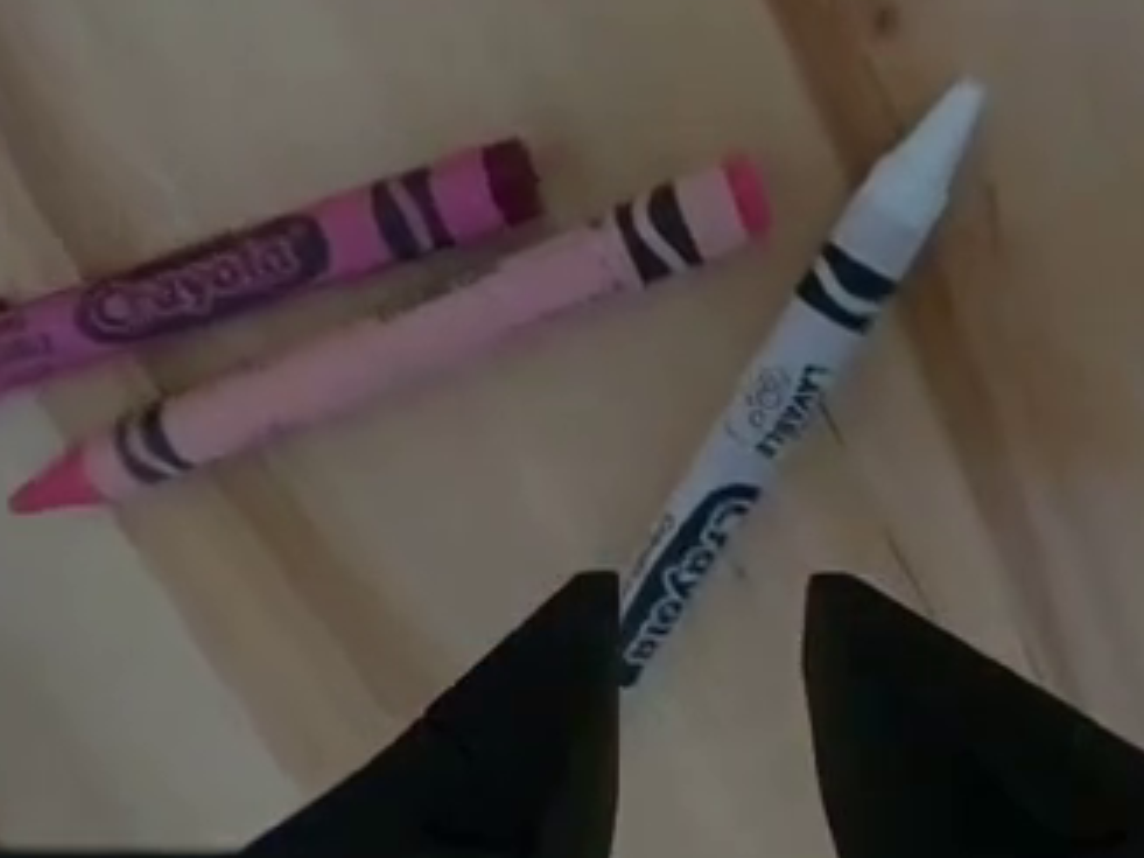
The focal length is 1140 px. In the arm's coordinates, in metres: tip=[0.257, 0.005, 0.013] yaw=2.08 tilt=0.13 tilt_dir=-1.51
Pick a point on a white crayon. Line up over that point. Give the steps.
White crayon: at (781, 421)
Where the gripper would land: (740, 556)
Error right in the image ≈ 0.004 m
Error up in the image ≈ 0.016 m
Image right, in the arm's axes = (cos(yaw), sin(yaw)) = (cos(2.08), sin(2.08)) = (-0.487, 0.873)
Image up, in the arm's axes = (-sin(yaw), cos(yaw)) = (-0.873, -0.487)
Move = error right × image right + error up × image up = 0.004 × (-0.487, 0.873) + 0.016 × (-0.873, -0.487) = (-0.016, -0.004) m
Goal = tip + move = (0.257, 0.005) + (-0.016, -0.004) = (0.241, 0.001) m
Distance to move = √((-0.016)² + (-0.004)²) = 0.016 m
Lined up to begin with (within 0.02 m)? 0.016 < 0.02, so yes
